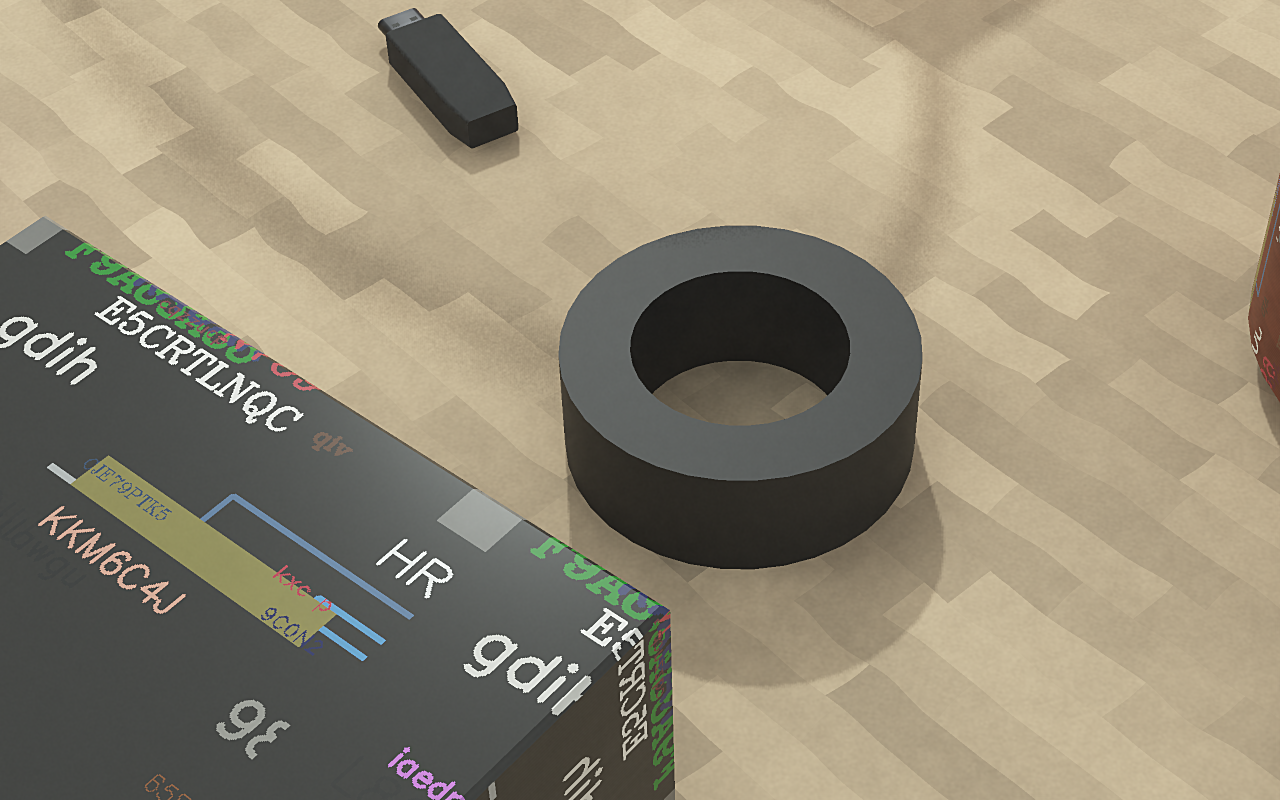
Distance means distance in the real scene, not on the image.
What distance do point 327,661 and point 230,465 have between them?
0.031 meters

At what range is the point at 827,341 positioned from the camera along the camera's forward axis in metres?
0.328

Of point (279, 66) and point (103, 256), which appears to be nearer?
point (103, 256)

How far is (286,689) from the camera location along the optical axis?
0.220 m

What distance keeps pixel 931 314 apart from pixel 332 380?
0.095 metres

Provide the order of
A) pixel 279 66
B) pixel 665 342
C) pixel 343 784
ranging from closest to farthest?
pixel 343 784 → pixel 665 342 → pixel 279 66

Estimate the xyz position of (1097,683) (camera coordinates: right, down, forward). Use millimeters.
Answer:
(62, 39, 297)

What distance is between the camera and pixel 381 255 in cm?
36.1

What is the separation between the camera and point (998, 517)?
0.318 metres

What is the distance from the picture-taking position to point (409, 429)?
0.333m

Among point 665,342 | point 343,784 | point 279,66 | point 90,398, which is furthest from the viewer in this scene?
point 279,66

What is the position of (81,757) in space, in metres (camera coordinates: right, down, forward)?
(-0.055, 0.035, 0.215)

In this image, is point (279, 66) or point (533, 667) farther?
point (279, 66)

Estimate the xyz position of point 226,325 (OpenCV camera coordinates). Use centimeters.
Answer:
(-6.6, -1.2, 35.1)

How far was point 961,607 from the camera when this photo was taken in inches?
12.07

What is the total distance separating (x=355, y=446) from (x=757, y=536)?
8.1 cm

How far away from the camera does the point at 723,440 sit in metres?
0.304

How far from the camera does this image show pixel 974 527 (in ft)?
1.039

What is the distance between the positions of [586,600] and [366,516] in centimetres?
2.7

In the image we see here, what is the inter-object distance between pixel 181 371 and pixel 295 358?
0.092 m

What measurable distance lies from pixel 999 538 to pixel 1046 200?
7.6 centimetres

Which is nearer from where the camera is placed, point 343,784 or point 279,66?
point 343,784

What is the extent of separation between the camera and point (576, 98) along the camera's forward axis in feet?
1.276
